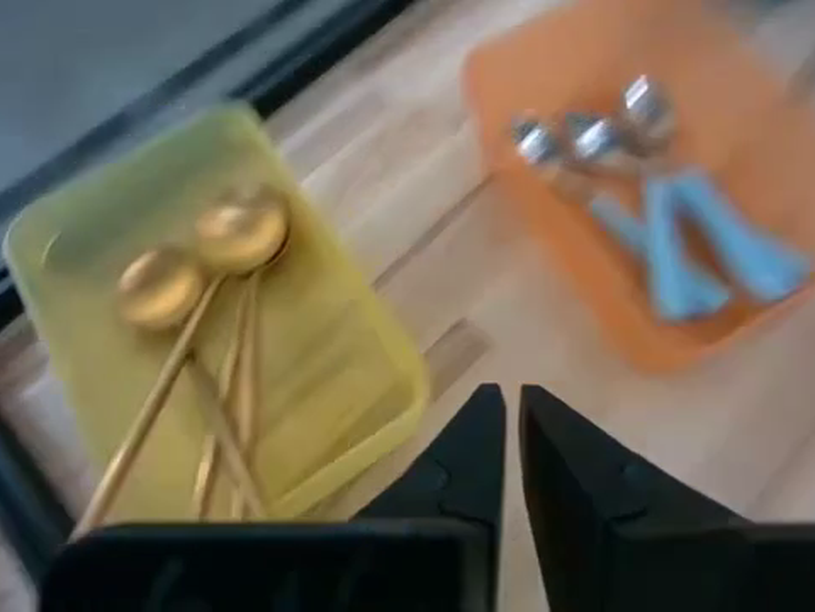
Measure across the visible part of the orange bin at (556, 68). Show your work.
Actual span ≈ 15.0 cm
Edge pixels: (546, 245), (778, 79)
Span in the image = √((778 - 546)² + (245 - 79)²) = 285 px
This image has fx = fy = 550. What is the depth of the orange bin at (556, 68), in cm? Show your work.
Distance from the camera = focal length × actual span / span in the image = 550 × 15.0 / 285 = 28.9 cm
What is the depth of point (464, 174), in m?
0.33
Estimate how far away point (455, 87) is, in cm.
34.9
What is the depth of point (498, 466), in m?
0.07
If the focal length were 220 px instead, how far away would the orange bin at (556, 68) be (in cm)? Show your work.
Distance from the camera = focal length × actual span / span in the image = 220 × 15.0 / 285 = 11.6 cm
